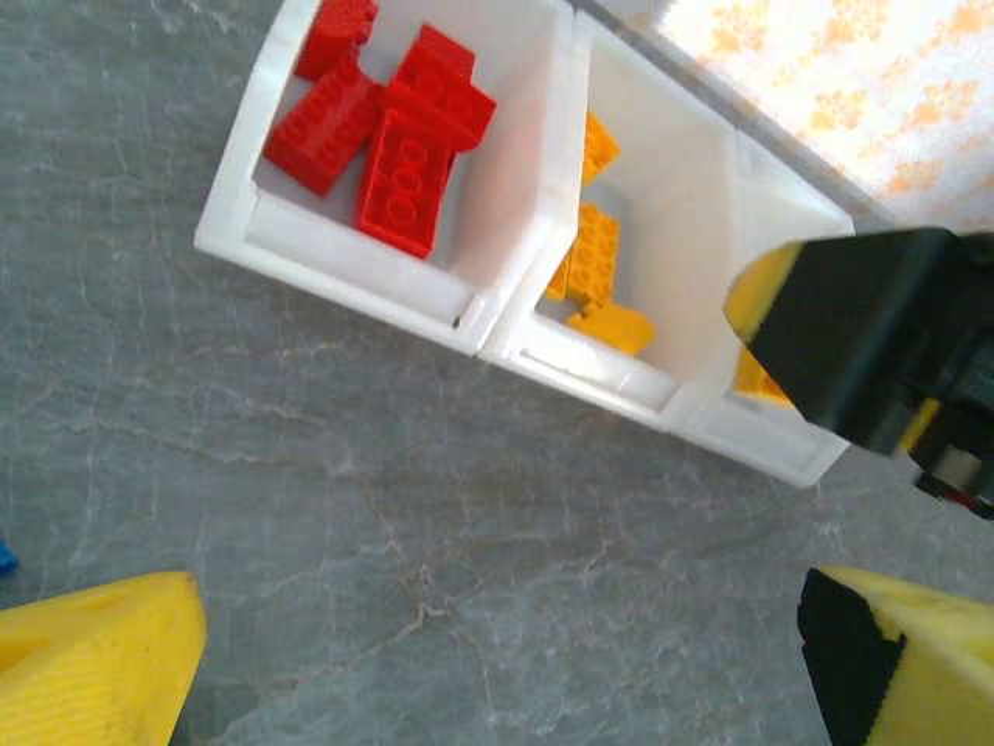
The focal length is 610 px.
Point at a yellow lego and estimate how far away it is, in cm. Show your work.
Pixel: (612, 325)
Edges: (583, 309), (650, 341)
Apparent span = sqrt((650 - 583)**2 + (341 - 309)**2) = 74 px
Actual span ~ 4.0 cm
Distance = focal length * actual span / apparent span = 610 * 4.0 / 74 = 33.0 cm
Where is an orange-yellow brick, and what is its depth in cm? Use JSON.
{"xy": [595, 247], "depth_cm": 36.0}
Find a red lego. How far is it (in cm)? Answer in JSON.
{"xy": [333, 120], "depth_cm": 27.4}
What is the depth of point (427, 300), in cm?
25.1
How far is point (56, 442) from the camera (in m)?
0.200
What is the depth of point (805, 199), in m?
0.390
